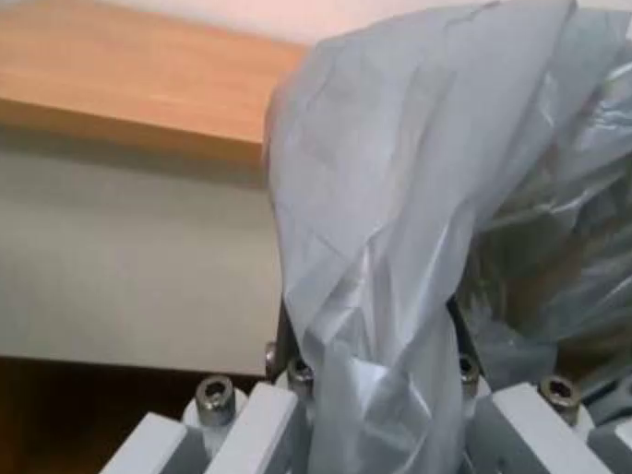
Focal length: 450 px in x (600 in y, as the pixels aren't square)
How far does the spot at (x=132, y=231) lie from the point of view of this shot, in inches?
Maybe 12.9 in.

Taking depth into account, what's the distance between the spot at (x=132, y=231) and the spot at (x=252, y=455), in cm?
Approximately 28.0 cm.

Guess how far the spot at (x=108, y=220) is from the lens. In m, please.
I'd say 0.323 m.

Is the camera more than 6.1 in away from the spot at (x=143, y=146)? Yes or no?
Yes

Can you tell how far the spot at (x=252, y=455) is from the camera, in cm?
7.9 cm.

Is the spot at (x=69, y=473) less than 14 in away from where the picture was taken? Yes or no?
No

